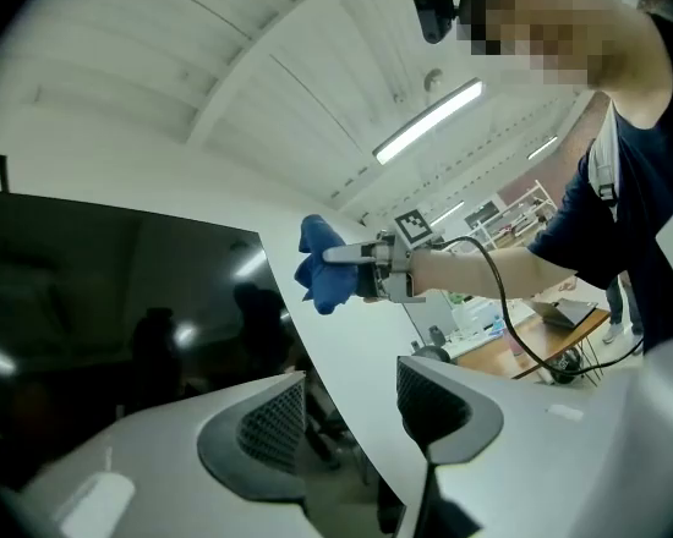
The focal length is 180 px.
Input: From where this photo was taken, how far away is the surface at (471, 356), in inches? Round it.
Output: Around 46 in.
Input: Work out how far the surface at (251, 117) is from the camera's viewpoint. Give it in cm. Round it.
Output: About 105 cm from the camera.
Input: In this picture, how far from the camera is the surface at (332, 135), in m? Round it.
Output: Approximately 1.48 m.
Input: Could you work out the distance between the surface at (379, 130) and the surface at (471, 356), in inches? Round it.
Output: 89 in
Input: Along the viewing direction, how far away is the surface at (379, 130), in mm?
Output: 1601 mm or so.
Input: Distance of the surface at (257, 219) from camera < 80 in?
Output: Yes.
